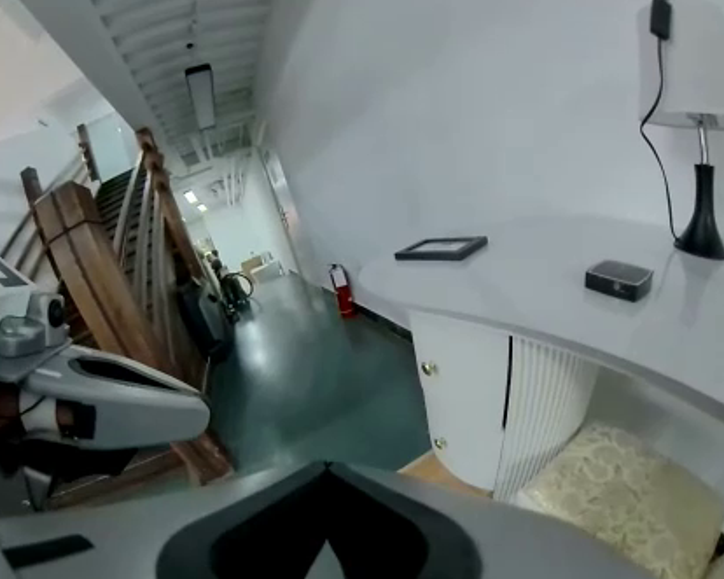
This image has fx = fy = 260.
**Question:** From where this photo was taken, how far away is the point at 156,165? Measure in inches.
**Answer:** 87.5 inches

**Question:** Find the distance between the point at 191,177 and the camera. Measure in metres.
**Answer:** 3.653 metres

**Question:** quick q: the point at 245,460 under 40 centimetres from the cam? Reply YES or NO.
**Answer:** NO

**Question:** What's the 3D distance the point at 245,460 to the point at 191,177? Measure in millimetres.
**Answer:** 4318 millimetres

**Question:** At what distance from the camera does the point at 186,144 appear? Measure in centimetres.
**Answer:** 309.2 centimetres

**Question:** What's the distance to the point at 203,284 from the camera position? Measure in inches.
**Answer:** 86.5 inches

